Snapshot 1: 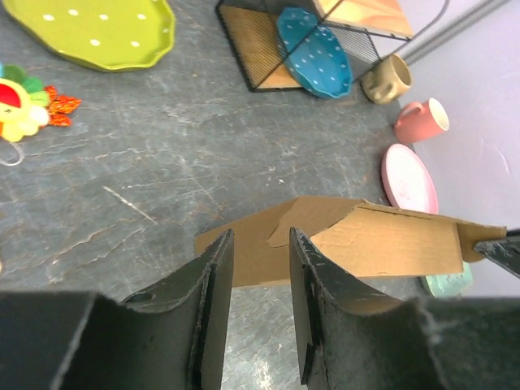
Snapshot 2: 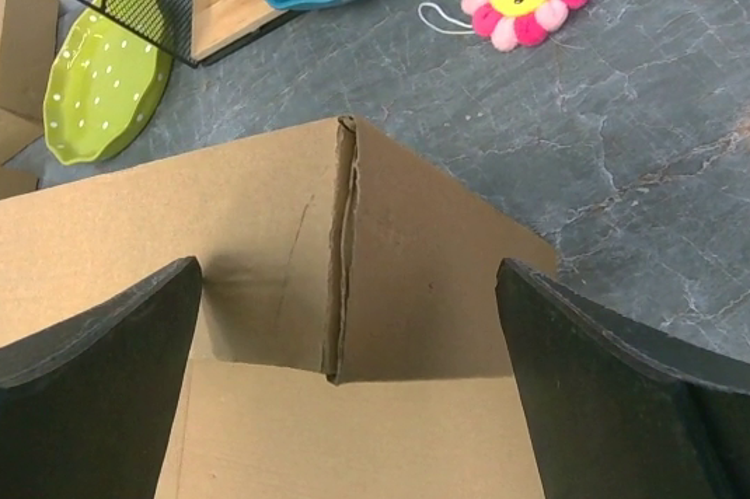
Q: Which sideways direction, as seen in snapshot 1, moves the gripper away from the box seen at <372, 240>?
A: left
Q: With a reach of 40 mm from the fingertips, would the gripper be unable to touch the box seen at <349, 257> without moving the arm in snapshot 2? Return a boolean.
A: False
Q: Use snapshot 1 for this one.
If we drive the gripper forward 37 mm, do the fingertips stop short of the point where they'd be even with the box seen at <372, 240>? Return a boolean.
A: True
